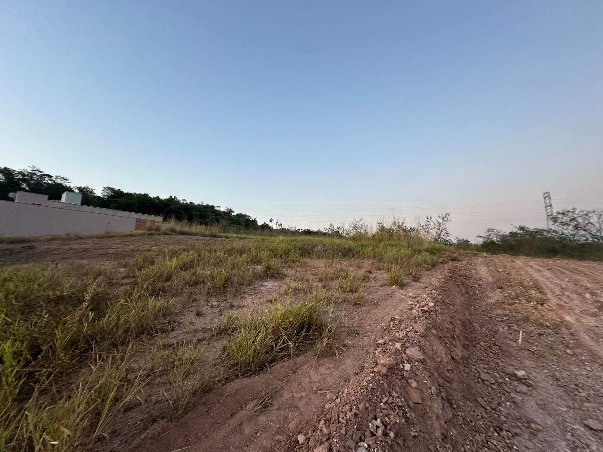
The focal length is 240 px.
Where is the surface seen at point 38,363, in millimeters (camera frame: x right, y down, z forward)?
(-1763, 922, 1617)

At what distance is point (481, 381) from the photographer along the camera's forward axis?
75.7 inches

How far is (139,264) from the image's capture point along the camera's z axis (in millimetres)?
4434

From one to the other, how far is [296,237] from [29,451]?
8.29 meters

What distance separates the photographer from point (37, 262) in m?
4.53

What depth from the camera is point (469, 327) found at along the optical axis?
2.79m

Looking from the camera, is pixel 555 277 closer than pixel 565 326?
No

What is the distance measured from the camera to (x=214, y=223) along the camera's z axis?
19.0m

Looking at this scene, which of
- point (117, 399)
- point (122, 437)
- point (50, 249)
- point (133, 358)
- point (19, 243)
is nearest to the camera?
point (122, 437)

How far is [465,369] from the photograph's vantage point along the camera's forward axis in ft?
6.65

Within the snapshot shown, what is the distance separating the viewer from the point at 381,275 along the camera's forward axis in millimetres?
4379

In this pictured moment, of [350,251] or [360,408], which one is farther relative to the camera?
[350,251]

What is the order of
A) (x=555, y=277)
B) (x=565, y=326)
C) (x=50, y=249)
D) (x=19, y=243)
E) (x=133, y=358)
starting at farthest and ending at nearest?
(x=19, y=243)
(x=50, y=249)
(x=555, y=277)
(x=565, y=326)
(x=133, y=358)

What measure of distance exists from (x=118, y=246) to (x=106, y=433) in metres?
7.17

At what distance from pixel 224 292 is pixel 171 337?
4.03 feet

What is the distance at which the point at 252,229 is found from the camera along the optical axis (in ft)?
62.2

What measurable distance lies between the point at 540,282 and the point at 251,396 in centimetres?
532

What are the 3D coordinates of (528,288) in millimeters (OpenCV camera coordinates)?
(3755, 1039, 3979)

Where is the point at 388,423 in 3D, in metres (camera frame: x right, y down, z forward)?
(0.46, 1.05, 1.28)

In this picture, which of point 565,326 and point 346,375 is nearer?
point 346,375

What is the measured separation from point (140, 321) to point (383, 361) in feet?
7.14

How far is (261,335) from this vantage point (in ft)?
6.33

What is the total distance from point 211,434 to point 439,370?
1640mm
